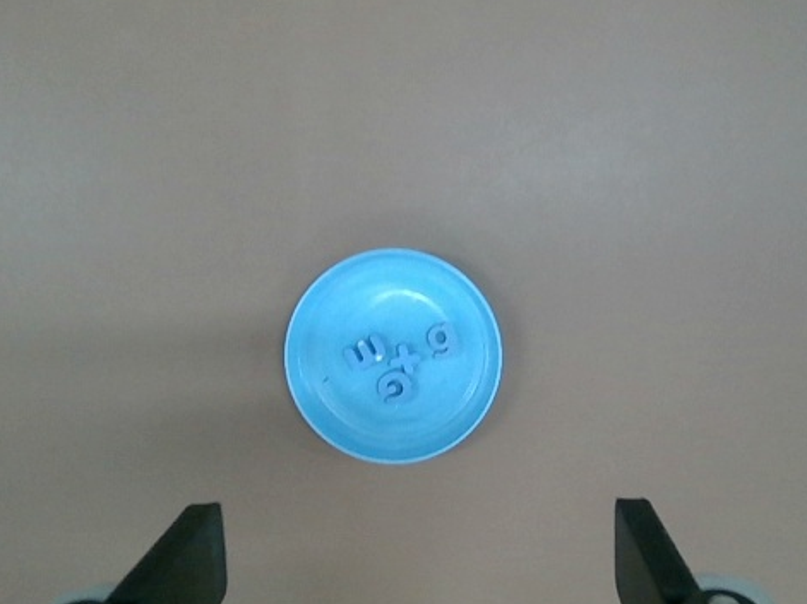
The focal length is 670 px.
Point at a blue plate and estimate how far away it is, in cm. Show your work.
Location: (393, 346)
Endpoints: (285, 356), (501, 356)
Size in pixels = 501 − 285 = 216 px
Real size ≈ 19.7 cm
Distance from the camera = focal length × real size / size in pixels = 670 × 19.7 / 216 = 61.1 cm
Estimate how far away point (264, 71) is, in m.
0.611
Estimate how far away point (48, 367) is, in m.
0.627
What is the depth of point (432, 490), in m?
0.638
